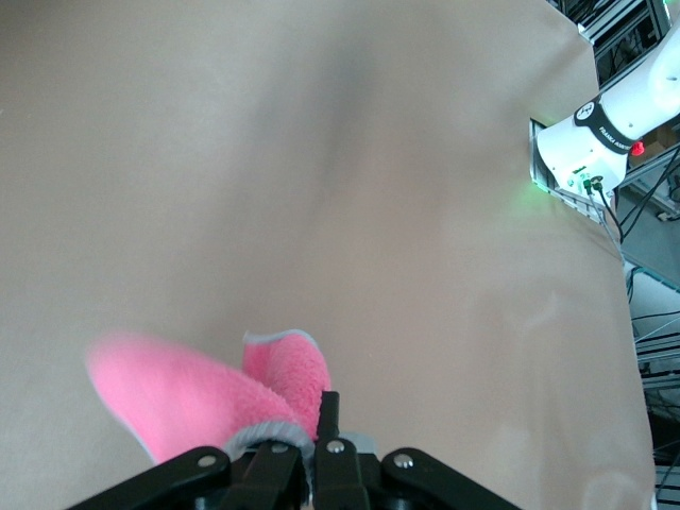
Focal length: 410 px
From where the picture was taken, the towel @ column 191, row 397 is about 15.4 cm away.
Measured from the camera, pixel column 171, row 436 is 15.2 cm away.
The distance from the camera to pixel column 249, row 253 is 50.6 cm.
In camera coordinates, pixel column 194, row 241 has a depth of 48.1 cm.
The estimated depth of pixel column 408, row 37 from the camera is 84.7 cm.
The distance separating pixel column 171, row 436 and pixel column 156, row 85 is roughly 51.9 cm.
